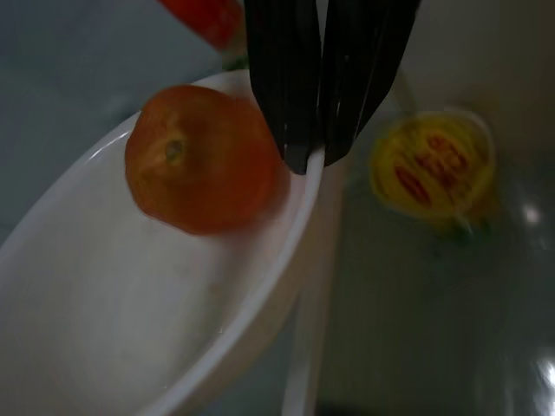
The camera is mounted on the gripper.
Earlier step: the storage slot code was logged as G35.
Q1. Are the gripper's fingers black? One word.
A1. Yes

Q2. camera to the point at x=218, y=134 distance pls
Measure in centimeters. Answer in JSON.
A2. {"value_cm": 12.0}

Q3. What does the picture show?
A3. A black gripper is at the rim of a white bowl holding a round orange-red tomato, with a blurry yellow item off to the right.

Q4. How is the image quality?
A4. The photo is dim and rather blurry.

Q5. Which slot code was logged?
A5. G35

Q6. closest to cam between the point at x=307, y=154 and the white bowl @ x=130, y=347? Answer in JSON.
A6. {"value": "point at x=307, y=154"}

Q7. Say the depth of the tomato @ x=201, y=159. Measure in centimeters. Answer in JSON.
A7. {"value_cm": 11.8}

